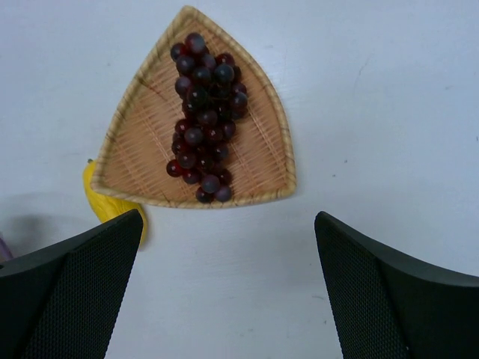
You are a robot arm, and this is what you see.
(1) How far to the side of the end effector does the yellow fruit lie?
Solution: 15.1 cm left
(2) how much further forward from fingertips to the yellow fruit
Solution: 11.4 cm
